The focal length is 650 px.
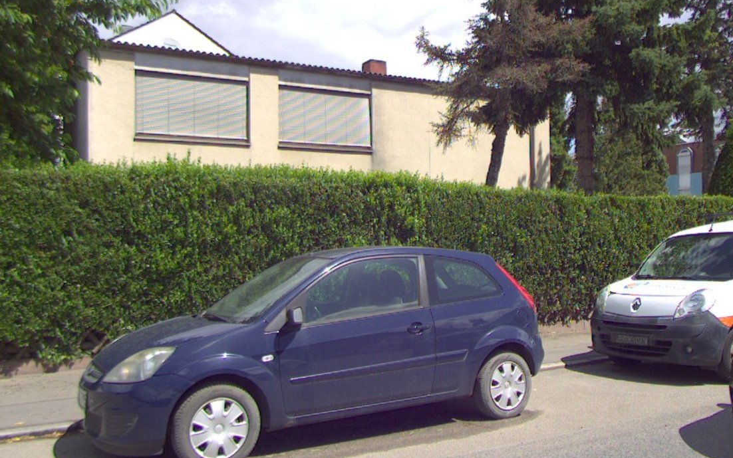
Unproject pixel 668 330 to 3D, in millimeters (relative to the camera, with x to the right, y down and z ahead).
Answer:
(3244, 1042, 6887)

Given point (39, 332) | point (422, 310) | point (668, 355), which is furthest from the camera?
point (39, 332)

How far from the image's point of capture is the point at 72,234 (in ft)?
23.9

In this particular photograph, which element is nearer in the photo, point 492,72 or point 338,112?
point 492,72

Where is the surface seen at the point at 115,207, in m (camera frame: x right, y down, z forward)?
(-2.80, -0.24, 7.50)

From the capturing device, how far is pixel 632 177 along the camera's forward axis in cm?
4000

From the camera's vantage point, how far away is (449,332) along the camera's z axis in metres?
5.33

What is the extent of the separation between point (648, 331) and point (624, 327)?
0.37m

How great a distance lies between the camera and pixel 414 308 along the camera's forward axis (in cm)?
527

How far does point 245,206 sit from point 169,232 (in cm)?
95

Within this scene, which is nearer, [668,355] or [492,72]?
[668,355]

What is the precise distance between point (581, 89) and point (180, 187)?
8.67m

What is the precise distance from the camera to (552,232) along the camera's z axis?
1043 cm

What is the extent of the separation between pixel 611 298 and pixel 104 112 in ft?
43.2

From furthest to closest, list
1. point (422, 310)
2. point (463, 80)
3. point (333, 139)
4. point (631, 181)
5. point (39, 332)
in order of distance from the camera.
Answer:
point (631, 181), point (333, 139), point (463, 80), point (39, 332), point (422, 310)

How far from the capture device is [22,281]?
7.05 meters

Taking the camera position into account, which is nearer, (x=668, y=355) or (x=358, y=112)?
(x=668, y=355)

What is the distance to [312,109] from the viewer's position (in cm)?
1894

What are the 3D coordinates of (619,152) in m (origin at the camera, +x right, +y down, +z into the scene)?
(16.31, -4.73, 41.28)

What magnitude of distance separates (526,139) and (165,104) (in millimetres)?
11992

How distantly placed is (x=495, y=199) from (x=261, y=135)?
970cm

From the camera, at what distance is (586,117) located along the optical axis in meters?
15.3

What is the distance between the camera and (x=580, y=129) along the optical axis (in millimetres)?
15243
